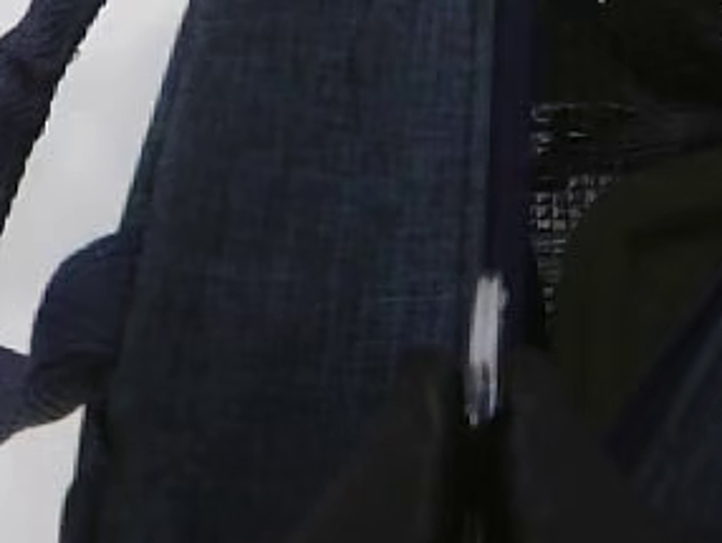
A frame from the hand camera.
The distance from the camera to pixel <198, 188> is 18.4cm.
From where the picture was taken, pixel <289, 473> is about 16.8cm away.
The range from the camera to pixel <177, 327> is 17.8cm.
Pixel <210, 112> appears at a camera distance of 18.9cm.
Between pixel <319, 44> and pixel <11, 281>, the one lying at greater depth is pixel <11, 281>.
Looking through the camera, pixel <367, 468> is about 9.5cm away.
